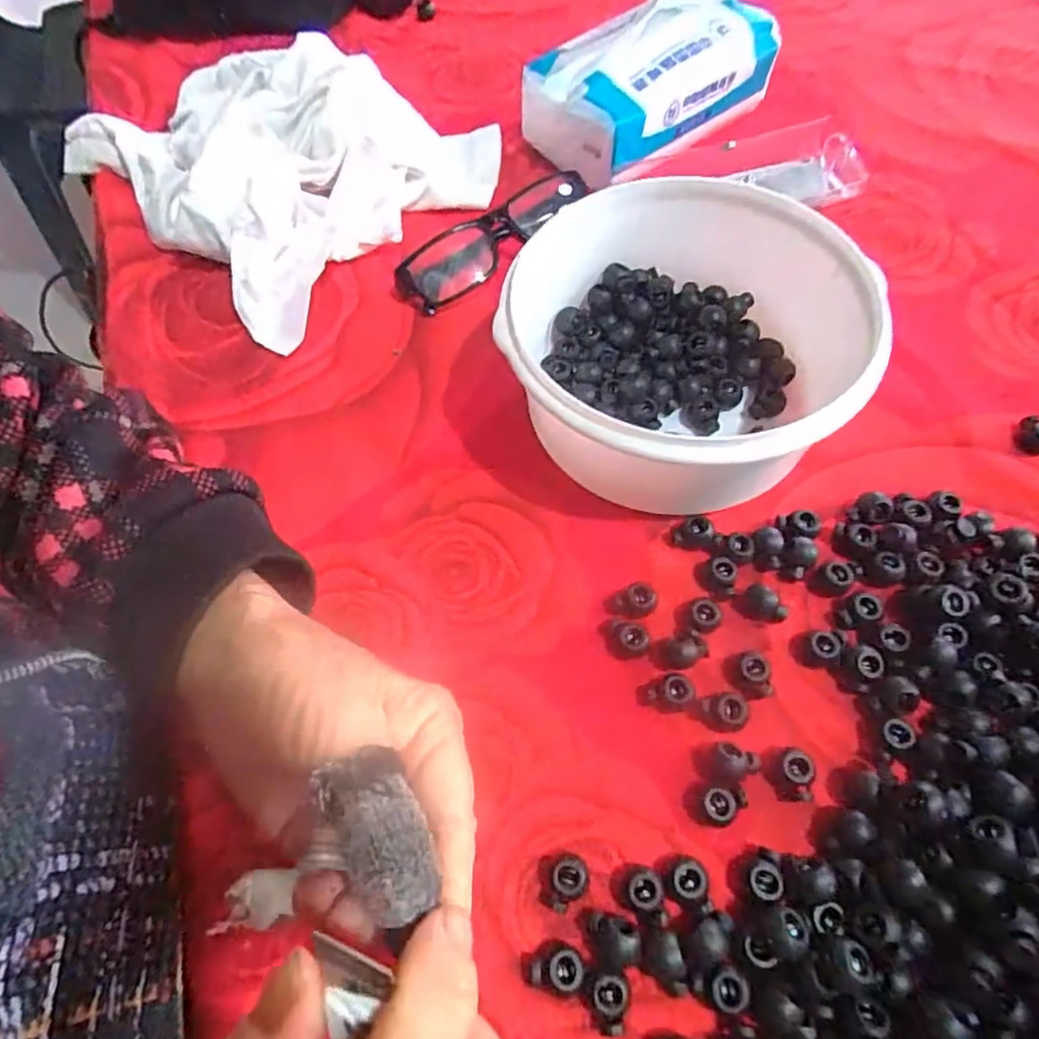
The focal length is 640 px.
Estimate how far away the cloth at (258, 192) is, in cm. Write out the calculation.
Edges: (239, 321), (499, 126)
Physical span ≈ 21.8 cm
Span in pixels = √((499 − 239)² + (321 − 126)²) = 325 px
Depth = focal length × physical span / span in pixels = 640 × 21.8 / 325 = 42.9 cm
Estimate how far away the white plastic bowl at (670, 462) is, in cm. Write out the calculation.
Edges: (491, 335), (893, 335)
Physical span ≈ 19.2 cm
Span in pixels = 893 − 491 = 402 px
Depth = focal length × physical span / span in pixels = 640 × 19.2 / 402 = 30.6 cm
